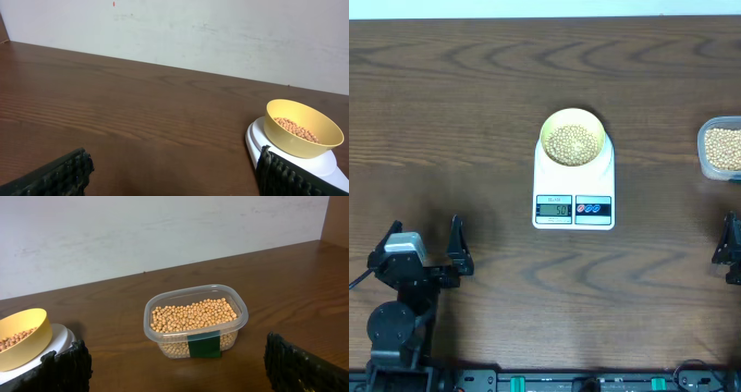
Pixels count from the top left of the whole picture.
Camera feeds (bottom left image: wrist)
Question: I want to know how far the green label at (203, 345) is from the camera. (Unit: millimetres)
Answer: approx. 261 mm

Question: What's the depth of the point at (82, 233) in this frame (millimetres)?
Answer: approx. 533 mm

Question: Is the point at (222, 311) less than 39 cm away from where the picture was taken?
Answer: yes

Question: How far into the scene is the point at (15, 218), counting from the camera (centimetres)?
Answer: approx. 50.1 cm

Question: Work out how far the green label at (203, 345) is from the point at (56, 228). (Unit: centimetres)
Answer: approx. 54.3 cm

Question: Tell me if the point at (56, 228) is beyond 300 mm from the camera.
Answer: yes

